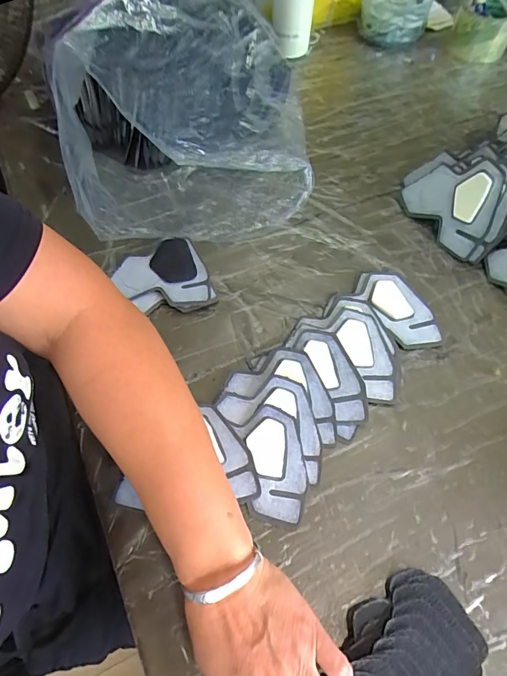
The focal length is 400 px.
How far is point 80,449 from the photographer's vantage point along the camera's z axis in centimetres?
37.0

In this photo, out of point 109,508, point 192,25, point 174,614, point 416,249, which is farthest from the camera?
point 416,249

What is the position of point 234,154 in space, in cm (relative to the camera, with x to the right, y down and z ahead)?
(-2.4, -21.6, 49.0)

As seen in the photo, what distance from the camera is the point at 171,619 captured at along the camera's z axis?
30.5 cm

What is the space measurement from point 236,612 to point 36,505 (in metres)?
0.152

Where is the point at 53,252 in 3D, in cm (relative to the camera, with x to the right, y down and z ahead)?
(-12.5, -5.3, 25.2)

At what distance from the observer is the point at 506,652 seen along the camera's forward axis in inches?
11.73

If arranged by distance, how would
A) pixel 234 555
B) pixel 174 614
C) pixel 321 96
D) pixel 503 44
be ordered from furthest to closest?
pixel 503 44 → pixel 321 96 → pixel 174 614 → pixel 234 555

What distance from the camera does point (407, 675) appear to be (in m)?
0.277

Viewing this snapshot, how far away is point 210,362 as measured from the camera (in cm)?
42.7

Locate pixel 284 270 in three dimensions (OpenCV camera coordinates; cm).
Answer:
(3.7, -8.0, 49.5)

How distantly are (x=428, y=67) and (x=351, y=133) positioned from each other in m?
0.267

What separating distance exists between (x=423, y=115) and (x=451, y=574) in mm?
656

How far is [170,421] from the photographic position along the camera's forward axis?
269 millimetres

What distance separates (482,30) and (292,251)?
618mm

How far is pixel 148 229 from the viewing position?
0.501 metres

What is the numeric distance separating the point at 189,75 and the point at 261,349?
31.2 cm

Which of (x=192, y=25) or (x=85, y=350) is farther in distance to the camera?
(x=192, y=25)

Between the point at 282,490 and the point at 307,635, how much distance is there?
122 mm

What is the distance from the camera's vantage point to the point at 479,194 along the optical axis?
1.621 ft

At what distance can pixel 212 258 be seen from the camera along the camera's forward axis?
49.5 cm

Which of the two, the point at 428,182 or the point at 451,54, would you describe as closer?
the point at 428,182

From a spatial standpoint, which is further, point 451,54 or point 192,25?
point 451,54
